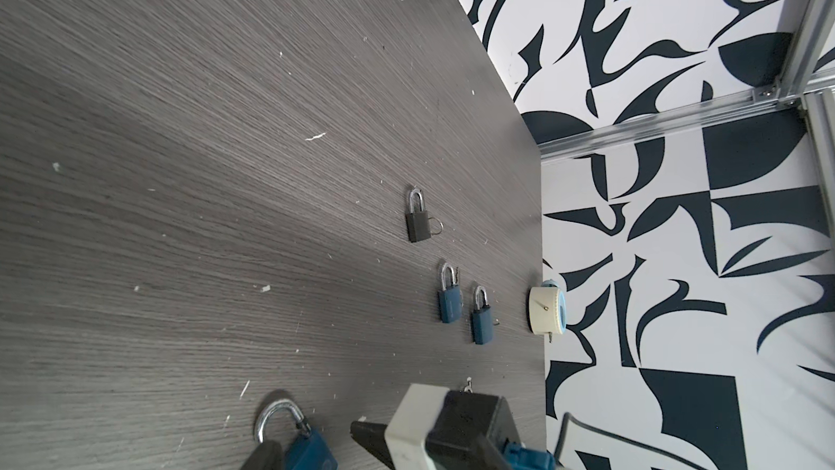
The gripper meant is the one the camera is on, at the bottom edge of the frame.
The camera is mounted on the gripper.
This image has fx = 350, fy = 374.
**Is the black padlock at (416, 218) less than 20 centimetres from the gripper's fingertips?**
Nope.

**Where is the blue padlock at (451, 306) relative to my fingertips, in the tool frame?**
9.6 centimetres right, 13.8 centimetres down, 27.5 centimetres forward.

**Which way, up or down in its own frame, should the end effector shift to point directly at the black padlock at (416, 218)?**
Down.

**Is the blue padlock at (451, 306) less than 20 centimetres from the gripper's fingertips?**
Nope.

